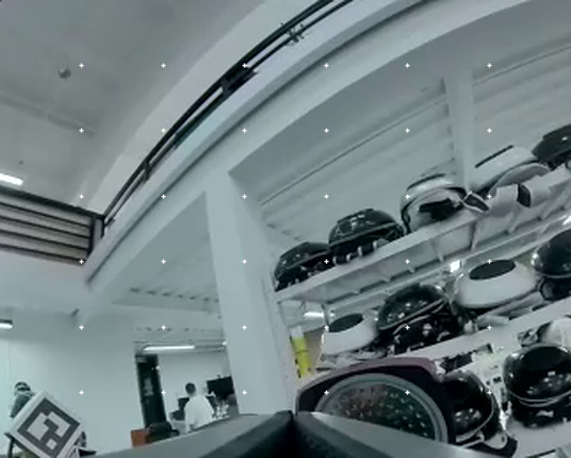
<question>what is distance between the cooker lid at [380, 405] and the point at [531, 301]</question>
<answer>0.76m</answer>
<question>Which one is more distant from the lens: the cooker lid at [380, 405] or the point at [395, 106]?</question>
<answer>The point at [395, 106]</answer>
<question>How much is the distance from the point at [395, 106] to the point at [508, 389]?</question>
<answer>1.77m</answer>
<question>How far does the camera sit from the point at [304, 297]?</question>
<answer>1.37m</answer>
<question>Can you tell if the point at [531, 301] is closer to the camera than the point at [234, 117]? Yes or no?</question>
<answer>Yes</answer>
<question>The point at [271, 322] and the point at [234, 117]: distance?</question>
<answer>1.21m</answer>
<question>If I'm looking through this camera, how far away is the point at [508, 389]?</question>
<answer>0.76m</answer>
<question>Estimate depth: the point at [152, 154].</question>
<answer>2.80m</answer>
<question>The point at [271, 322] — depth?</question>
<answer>1.23m</answer>
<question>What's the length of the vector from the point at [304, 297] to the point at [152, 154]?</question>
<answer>2.43m</answer>
